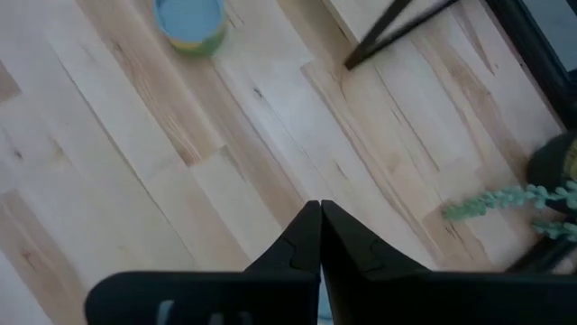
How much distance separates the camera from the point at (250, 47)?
Approximately 311 millimeters.
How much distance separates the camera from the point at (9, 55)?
Approximately 277 millimeters.
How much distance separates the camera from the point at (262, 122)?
Approximately 308 millimeters.
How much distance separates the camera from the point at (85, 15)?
Approximately 290 millimeters.
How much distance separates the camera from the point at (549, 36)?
Approximately 346 millimeters.
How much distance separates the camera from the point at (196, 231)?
Approximately 291 millimeters.
